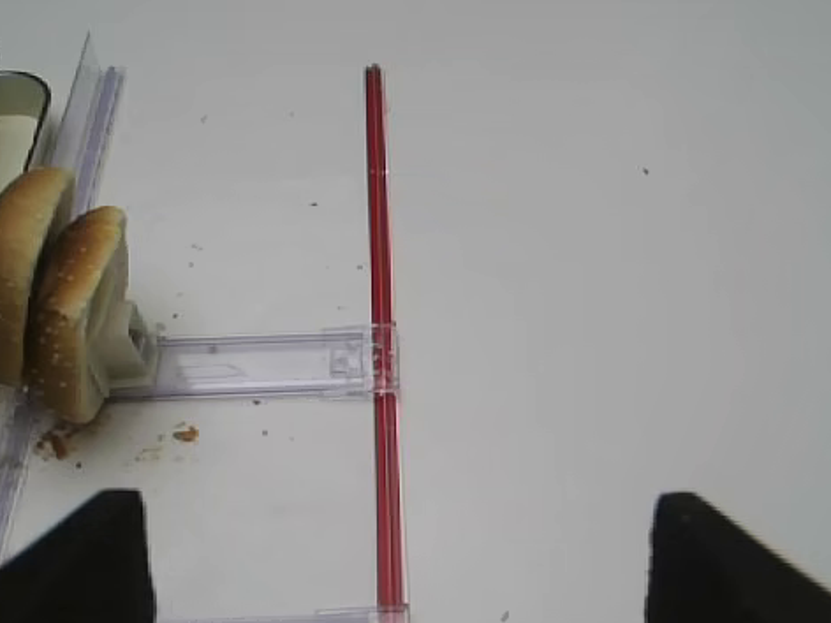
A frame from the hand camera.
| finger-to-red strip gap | 24.7 centimetres |
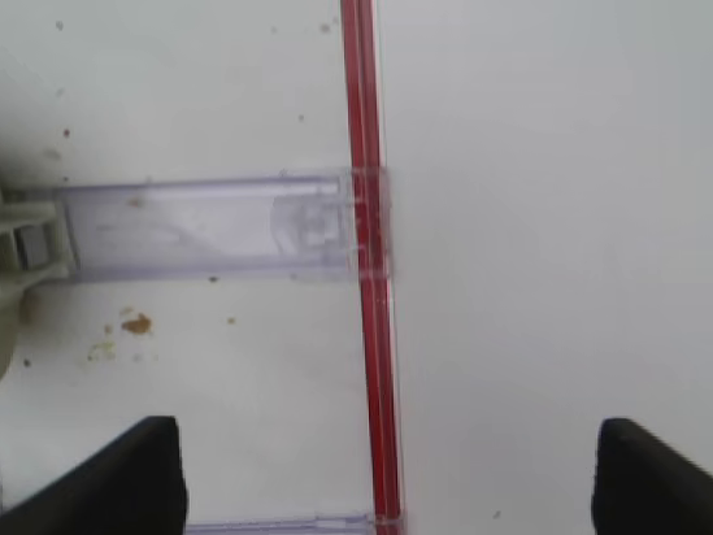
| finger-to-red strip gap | 14.7 centimetres |
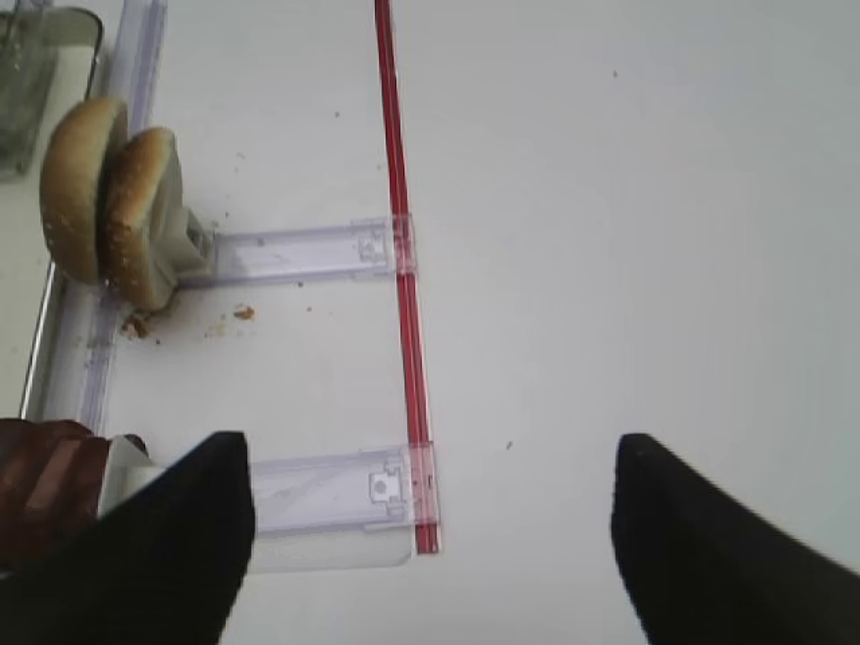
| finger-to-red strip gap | 25.1 centimetres |
